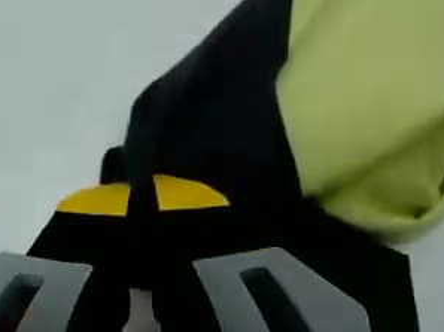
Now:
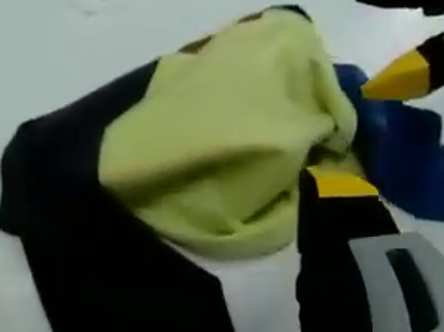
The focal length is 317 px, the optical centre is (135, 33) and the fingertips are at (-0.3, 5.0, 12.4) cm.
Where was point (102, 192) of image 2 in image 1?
[299, 185]
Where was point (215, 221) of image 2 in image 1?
[417, 196]
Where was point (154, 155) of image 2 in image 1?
[369, 120]
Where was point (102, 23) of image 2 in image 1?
out of view
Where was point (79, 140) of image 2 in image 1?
[222, 109]
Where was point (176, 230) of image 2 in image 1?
[369, 217]
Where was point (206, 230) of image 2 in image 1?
[401, 210]
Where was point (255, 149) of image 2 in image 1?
out of view
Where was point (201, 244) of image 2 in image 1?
[392, 230]
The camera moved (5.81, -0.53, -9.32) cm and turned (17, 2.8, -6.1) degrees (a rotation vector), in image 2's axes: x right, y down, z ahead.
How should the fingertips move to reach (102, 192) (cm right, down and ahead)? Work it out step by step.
In image 1: (299, 185)
Lens distortion: too large to triangulate
Estimated depth ≈ 15.8 cm
Right of the camera ≈ -1.8 cm
Down from the camera ≈ 8.8 cm
From the fingertips = (right, down, depth) − fingertips = (-1.8, 8.8, 15.8) − (-0.3, 5.0, 12.4) = (-1.5, 3.8, 3.4) cm
If I closed now, would that point be between the fingertips? no
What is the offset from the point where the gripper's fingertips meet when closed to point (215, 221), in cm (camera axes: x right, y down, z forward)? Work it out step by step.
In image 1: (417, 196)
Lens distortion: too large to triangulate
Estimated depth ≈ 15.2 cm
Right of the camera ≈ 4.5 cm
Down from the camera ≈ 10.6 cm
From the fingertips = (right, down, depth) − fingertips = (4.5, 10.6, 15.2) − (-0.3, 5.0, 12.4) = (4.8, 5.6, 2.8) cm
If I closed now, would that point be between the fingertips? no
